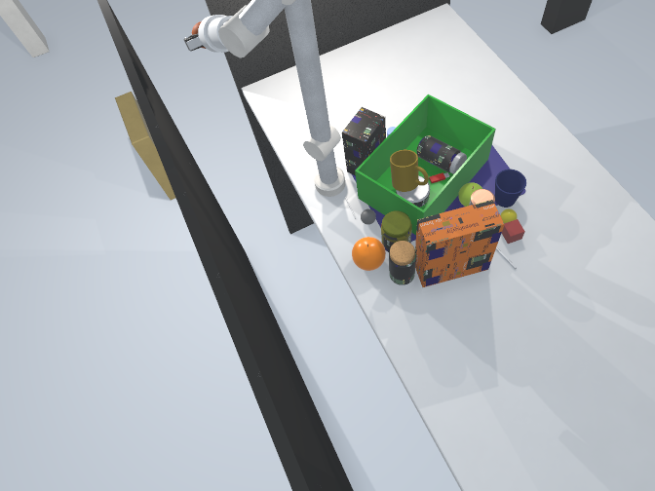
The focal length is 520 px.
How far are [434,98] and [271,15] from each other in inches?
22.27

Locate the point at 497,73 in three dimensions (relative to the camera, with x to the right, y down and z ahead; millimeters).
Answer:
(497, -502, 1498)

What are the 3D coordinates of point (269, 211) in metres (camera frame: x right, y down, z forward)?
(-0.269, -0.157, 2.432)

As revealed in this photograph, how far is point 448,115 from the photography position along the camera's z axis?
4.349 ft

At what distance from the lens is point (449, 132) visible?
1.373 meters

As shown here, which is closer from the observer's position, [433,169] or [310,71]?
[310,71]

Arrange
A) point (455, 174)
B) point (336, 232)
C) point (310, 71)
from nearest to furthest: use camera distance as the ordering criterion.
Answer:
point (310, 71) → point (455, 174) → point (336, 232)

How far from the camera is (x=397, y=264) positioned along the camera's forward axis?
113.1 cm

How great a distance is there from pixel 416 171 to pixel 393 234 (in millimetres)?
182

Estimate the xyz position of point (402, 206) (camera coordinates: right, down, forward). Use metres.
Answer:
(0.175, -0.092, 1.208)

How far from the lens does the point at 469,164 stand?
48.67 inches

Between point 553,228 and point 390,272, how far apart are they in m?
0.418

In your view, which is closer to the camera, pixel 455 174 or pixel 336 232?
pixel 455 174

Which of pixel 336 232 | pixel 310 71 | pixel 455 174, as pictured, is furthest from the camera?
pixel 336 232

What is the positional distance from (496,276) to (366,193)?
1.210ft

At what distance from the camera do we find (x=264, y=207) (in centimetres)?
244.8

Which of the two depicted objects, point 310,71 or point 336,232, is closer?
point 310,71

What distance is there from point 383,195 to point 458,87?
49.2 centimetres

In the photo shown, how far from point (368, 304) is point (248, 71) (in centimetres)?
80.9

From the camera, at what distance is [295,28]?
0.920 metres

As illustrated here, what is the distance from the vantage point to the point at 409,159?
127.5 centimetres

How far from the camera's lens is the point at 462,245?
1061 mm

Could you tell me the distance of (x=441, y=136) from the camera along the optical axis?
4.607 ft
